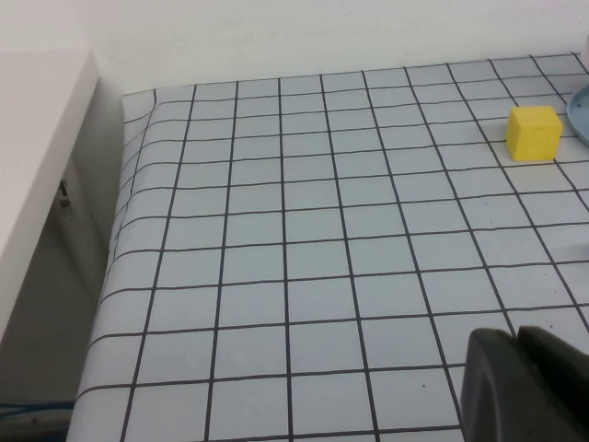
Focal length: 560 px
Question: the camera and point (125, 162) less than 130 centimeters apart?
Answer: yes

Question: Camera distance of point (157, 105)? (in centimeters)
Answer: Point (157, 105) sits about 61 centimeters away.

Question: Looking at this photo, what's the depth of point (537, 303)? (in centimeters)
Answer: Point (537, 303) sits about 38 centimeters away.

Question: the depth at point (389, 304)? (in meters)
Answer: I'd estimate 0.38 meters.

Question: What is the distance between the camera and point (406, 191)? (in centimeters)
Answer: Maybe 48 centimeters.

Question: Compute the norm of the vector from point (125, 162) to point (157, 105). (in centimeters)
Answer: approx 9 centimeters

